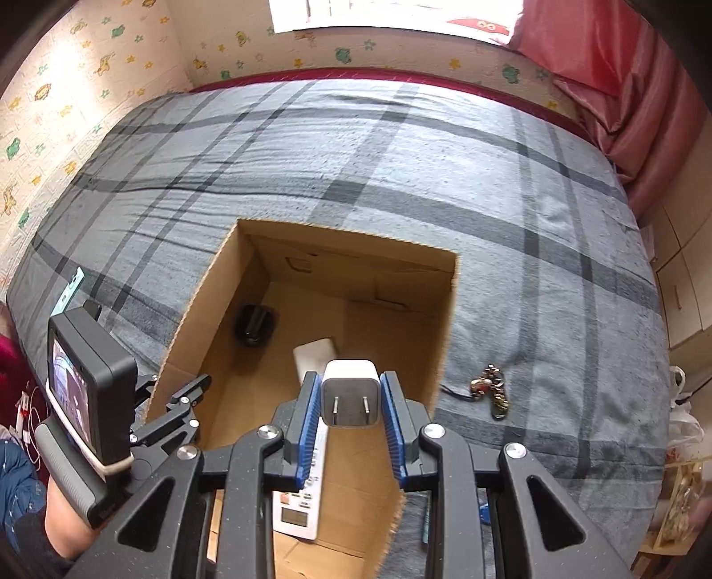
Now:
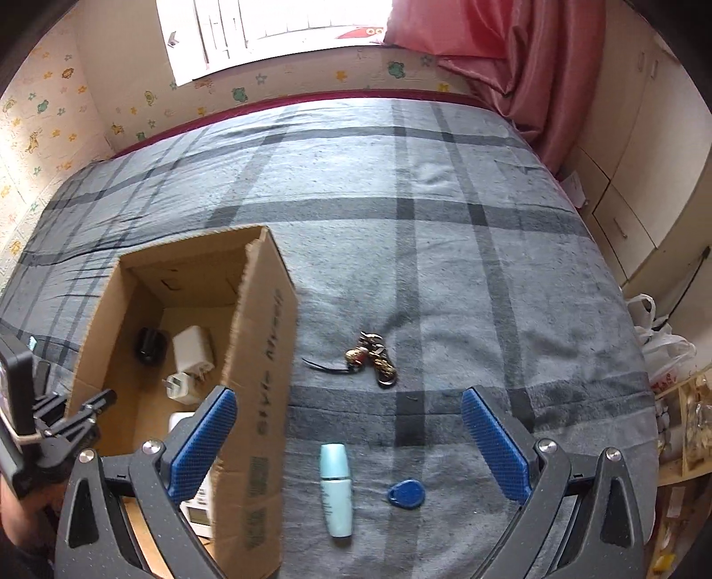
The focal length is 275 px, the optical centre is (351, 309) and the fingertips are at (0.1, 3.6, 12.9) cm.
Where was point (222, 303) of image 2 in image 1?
[350, 298]
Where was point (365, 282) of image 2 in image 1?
[495, 313]
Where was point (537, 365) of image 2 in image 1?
[602, 424]
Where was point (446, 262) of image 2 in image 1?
[559, 311]
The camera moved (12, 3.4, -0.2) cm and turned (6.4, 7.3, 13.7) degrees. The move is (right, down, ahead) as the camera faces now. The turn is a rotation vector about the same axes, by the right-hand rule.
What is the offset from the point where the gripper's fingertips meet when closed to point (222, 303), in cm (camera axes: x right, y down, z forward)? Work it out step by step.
Same point in image 1: (350, 298)
Lens distortion: too large to triangulate
Estimated depth ≈ 31.5 cm
Right of the camera ≈ -16.1 cm
Down from the camera ≈ -0.6 cm
From the fingertips = (right, down, depth) - fingertips = (-16.1, -0.6, 31.5) - (0.1, 3.6, 12.9) = (-16.2, -4.2, 18.6) cm
Between the fingers? no
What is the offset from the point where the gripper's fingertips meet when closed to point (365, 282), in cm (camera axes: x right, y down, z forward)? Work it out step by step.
Same point in image 1: (495, 313)
Lens distortion: too large to triangulate
Estimated depth ≈ 32.4 cm
Right of the camera = (x - centre x) · depth / focal length = (365 - 351) · 32.4 / 275 = 1.6 cm
Down from the camera = (y - centre y) · depth / focal length = (282 - 309) · 32.4 / 275 = -3.2 cm
From the fingertips = (right, down, depth) - fingertips = (1.6, -3.2, 32.4) - (0.1, 3.6, 12.9) = (1.5, -6.8, 19.5) cm
Between the fingers? no
